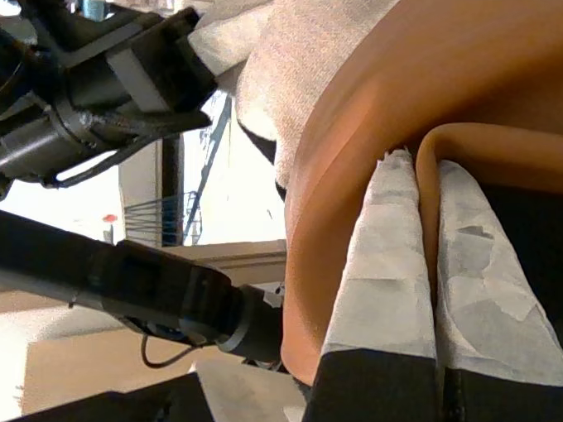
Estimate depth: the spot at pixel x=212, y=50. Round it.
around 33 centimetres
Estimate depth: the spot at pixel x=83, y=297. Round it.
around 60 centimetres
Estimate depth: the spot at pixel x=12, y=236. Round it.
around 59 centimetres
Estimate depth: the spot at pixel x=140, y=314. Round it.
around 60 centimetres
